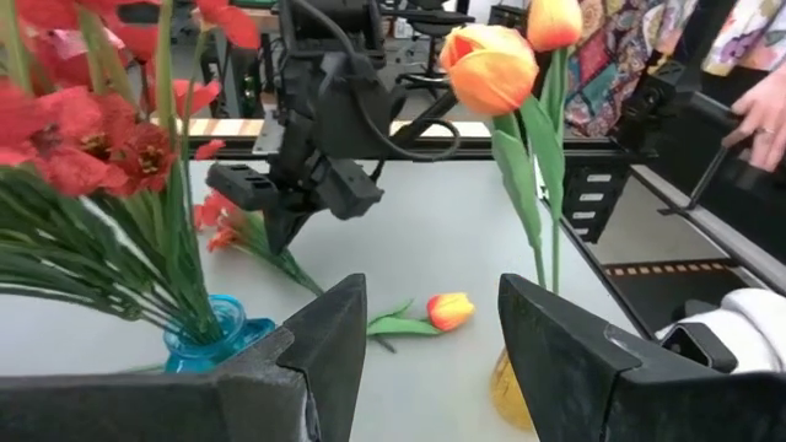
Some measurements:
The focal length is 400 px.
Distance and direction, both horizontal and vertical, from the gripper's aim to the blue vase @ [194, 357]?

12.7cm left, then 9.5cm down

Sideways and up-down adjustment to point the claw at the orange tulip @ [486, 57]?

2.4cm right, then 6.4cm up

Quick one: gripper-relative move to the yellow vase @ [506, 391], all three components?

8.1cm right, then 18.8cm down, then 16.8cm forward

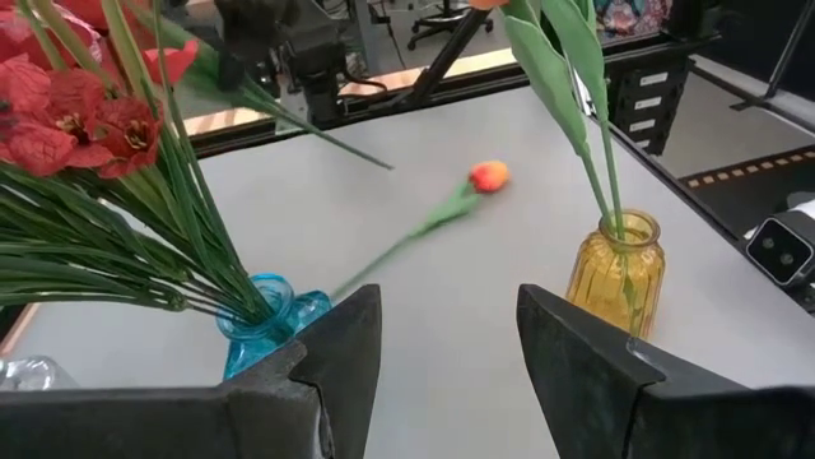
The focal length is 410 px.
Distance and direction, both horizontal and vertical, from the gripper's aim to the small blue vase @ [256, 339]?

10.0cm left, then 8.2cm down

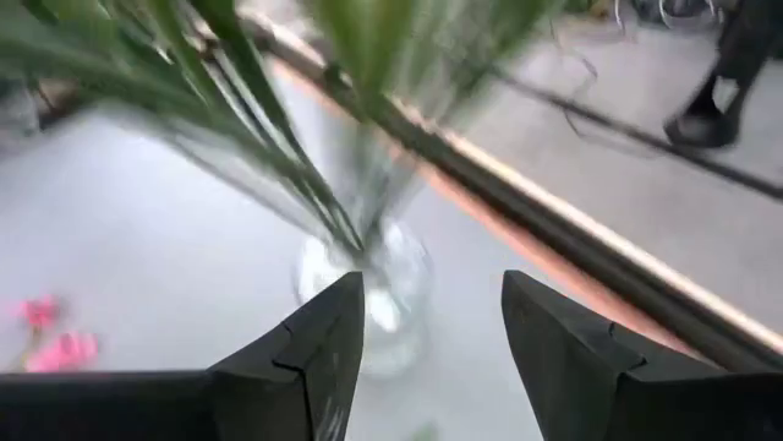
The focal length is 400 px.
Distance and direction, both horizontal and vertical, from the gripper's aim to the vase @ [398, 324]?

1.0cm left, then 8.4cm down

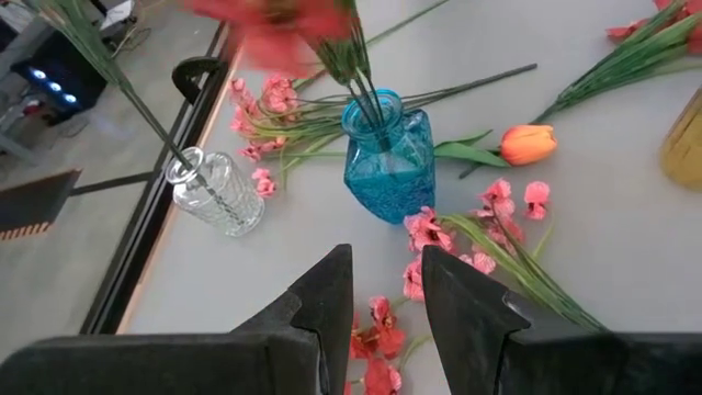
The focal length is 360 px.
Distance and direction, both horizontal and vertical, from the gripper's aim to the yellow vase @ [681, 149]?

23.7cm right, then 0.1cm up

